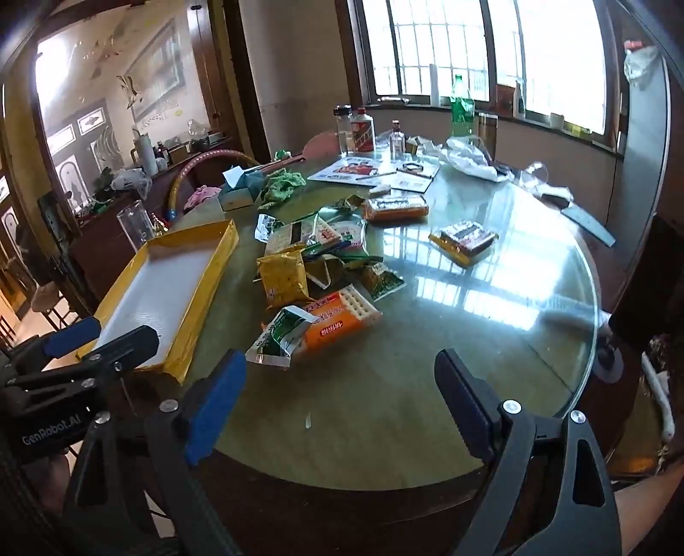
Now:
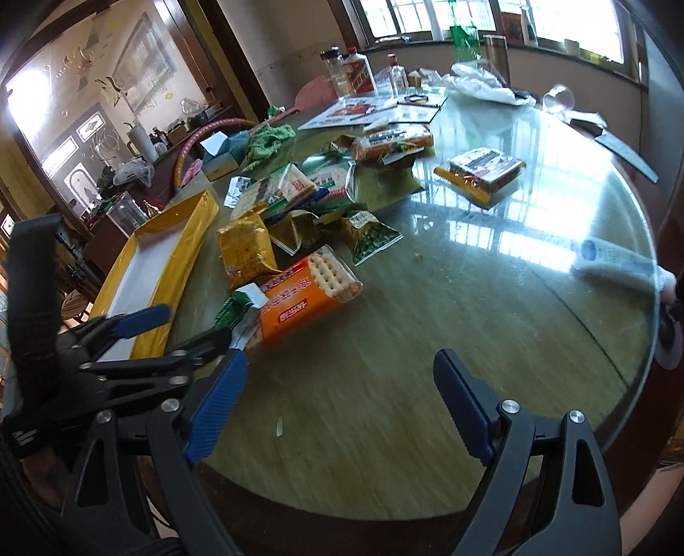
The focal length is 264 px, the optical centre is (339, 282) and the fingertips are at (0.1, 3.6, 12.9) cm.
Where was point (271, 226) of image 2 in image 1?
[306, 263]
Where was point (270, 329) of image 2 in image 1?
[314, 341]
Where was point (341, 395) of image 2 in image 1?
[360, 398]
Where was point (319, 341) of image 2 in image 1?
[338, 357]
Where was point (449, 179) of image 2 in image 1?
[438, 244]
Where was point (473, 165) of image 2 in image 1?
[459, 235]
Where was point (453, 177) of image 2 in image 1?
[443, 243]
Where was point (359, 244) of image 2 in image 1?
[377, 286]
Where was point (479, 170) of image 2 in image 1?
[463, 239]
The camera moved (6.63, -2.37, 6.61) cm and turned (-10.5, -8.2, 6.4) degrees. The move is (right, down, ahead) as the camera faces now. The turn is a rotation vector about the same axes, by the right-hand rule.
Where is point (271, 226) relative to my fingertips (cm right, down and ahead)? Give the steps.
Same point in image 1: (306, 263)
Lens distortion: small
Corrected for the turn = (306, 263) rotated by (10.5, 8.2, -6.4) degrees = (339, 215)
Parallax in x = 339 - 271 = 68 px
Pixels from centre = 339 - 339 = 0 px
Depth = (focal length · move right - pixels from centre · move ahead) / parallax = (264 · 6.63 - 0 · 6.61) / 68 = (1750.32 - 0) / 68 = 1750.32 / 68 = 25.7 cm
Right of the camera ≈ -7.0 cm
Down from the camera ≈ -5.6 cm
Offset = (right, down, depth) - fingertips = (-7.0, -5.6, 25.7) - (0.1, 3.6, 12.9) = (-7.1, -9.2, 12.8) cm
Is that point where the fingertips would close? no
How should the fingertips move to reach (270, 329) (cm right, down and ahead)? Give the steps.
Same point in image 1: (314, 341)
Lens distortion: small
Corrected for the turn = (314, 341) rotated by (10.5, 8.2, -6.4) degrees = (356, 292)
Parallax in x = 356 - 270 = 86 px
Pixels from centre = 356 - 339 = 17 px
Depth = (focal length · move right - pixels from centre · move ahead) / parallax = (264 · 6.63 - 17 · 6.61) / 86 = (1750.32 - 112.37) / 86 = 1637.95 / 86 = 19.0 cm
Right of the camera ≈ -5.2 cm
Down from the camera ≈ 3.6 cm
Offset = (right, down, depth) - fingertips = (-5.2, 3.6, 19.0) - (0.1, 3.6, 12.9) = (-5.3, 0.0, 6.1) cm
Is that point where the fingertips would close? no
